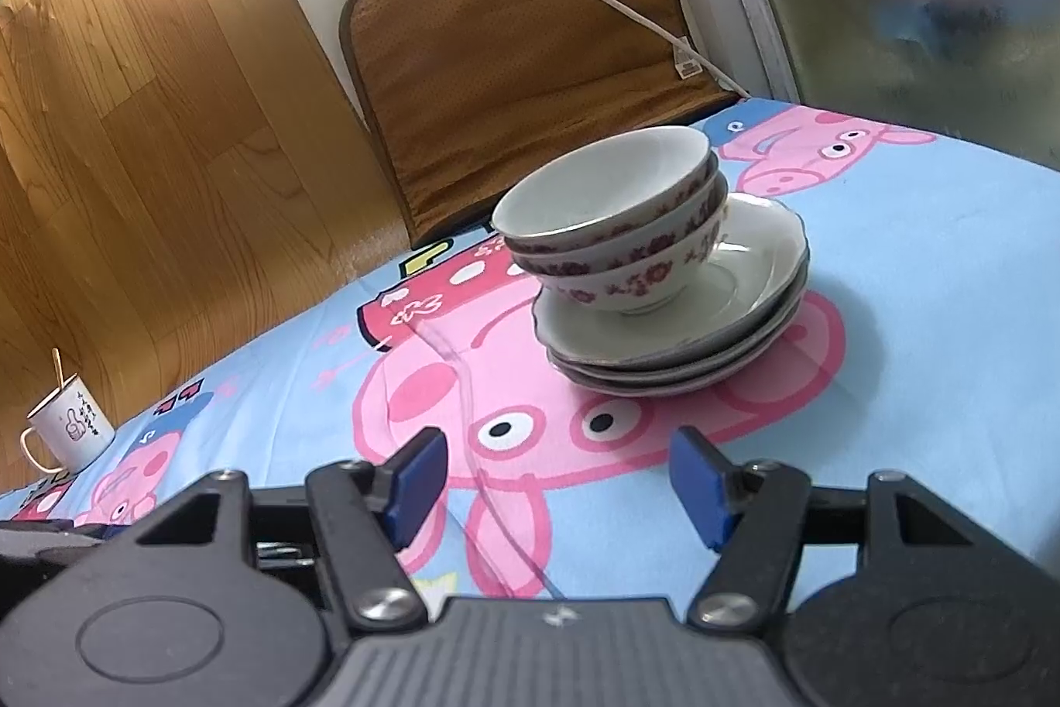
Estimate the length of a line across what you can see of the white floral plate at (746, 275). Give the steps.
Real size ≈ 10.6 cm
Edges: (557, 357), (804, 233)
Apparent size = √((804 − 557)² + (357 − 233)²) = 276 px
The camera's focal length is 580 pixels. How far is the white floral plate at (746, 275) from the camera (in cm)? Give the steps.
Depth = focal length × real size / apparent size = 580 × 10.6 / 276 = 22.3 cm
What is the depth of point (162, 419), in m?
0.468
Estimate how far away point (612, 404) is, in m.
0.232
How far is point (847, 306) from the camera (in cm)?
21.8
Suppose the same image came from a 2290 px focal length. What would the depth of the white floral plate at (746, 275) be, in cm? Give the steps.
Depth = focal length × real size / apparent size = 2290 × 10.6 / 276 = 87.9 cm
